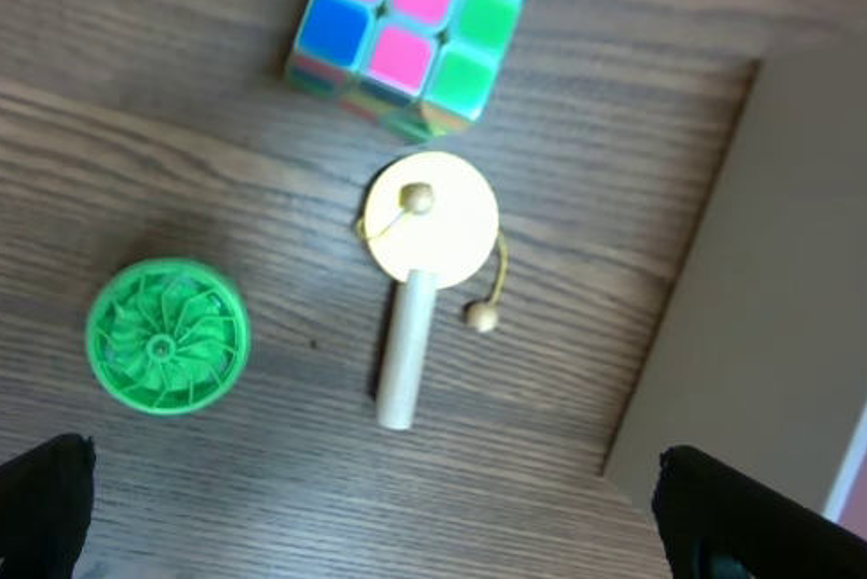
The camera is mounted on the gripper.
What is the lateral distance, with direction, from the gripper tips to the pastel puzzle cube located at (415,24) (inches)? Answer in JSON. Positive means right.
Answer:
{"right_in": 0.4}
Point to the green ribbed disc, then give the depth in inches. Answer in JSON.
Answer:
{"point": [168, 335], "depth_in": 6.9}
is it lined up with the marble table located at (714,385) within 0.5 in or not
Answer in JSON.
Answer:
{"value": null}
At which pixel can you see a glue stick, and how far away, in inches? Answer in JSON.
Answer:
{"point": null, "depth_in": null}
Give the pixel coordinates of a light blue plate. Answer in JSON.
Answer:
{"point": null}
